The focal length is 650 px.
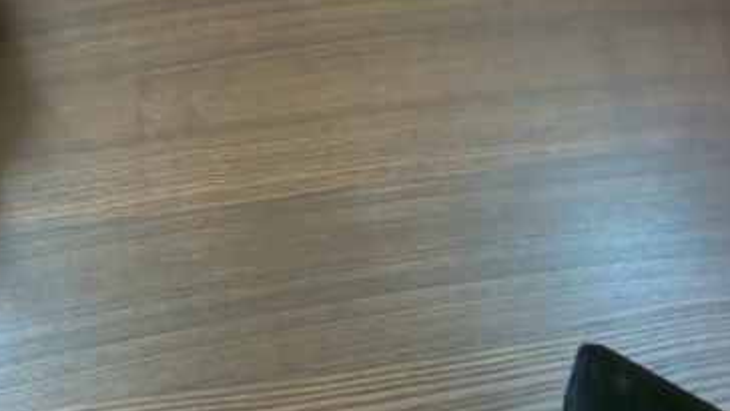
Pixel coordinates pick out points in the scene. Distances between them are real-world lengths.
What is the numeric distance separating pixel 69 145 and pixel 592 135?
0.393 m

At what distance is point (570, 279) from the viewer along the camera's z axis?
507 millimetres

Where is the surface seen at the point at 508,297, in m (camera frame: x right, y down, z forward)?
(0.099, 0.064, 0.493)

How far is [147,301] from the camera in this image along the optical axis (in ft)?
1.402

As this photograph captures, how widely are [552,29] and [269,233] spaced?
0.283 m

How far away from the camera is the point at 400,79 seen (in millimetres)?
500

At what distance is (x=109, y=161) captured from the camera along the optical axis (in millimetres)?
435

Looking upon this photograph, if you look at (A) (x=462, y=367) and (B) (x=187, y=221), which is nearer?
(B) (x=187, y=221)

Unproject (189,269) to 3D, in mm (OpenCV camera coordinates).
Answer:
(-120, 44, 438)

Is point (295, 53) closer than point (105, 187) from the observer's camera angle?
No

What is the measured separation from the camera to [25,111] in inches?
16.72

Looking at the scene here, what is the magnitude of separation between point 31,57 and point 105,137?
0.082 m

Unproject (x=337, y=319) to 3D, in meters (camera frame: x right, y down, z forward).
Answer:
(-0.020, 0.078, 0.459)

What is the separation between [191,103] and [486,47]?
0.235 meters

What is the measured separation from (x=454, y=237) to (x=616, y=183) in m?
0.138

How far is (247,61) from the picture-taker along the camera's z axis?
18.58 inches

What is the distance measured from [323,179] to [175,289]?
5.12 inches

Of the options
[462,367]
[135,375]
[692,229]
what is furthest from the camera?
[692,229]

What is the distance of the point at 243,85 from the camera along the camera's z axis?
1.537 ft

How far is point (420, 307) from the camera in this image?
0.475 meters

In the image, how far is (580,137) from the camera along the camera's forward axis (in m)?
0.530

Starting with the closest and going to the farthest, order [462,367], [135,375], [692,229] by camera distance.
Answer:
[135,375]
[462,367]
[692,229]

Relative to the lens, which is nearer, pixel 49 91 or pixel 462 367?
pixel 49 91
